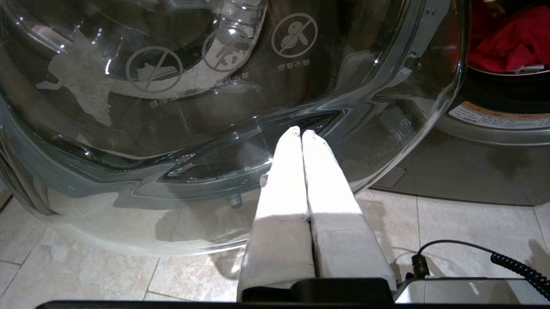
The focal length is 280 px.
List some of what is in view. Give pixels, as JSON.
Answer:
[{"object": "coiled black cable", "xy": [511, 262]}]

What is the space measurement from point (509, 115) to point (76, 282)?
42.42 inches

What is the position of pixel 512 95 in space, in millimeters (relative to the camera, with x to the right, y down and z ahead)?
(456, -118, 532)

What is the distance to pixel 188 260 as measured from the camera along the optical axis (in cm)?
75.2

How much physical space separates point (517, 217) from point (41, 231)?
4.443 feet

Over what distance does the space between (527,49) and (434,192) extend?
37.6 cm

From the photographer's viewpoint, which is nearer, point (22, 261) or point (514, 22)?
point (514, 22)

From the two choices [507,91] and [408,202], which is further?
[408,202]

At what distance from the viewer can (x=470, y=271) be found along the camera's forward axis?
695 mm

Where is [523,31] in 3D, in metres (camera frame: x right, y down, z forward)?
(0.478, -0.243, 0.535)

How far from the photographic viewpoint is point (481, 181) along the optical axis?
678 millimetres

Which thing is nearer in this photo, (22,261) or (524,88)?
(524,88)

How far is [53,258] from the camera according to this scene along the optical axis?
76.8 cm

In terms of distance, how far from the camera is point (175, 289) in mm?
708

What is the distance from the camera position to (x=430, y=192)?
0.75 meters

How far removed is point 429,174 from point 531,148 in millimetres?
196

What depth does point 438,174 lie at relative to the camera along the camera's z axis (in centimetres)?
67.6

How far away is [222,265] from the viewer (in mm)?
738
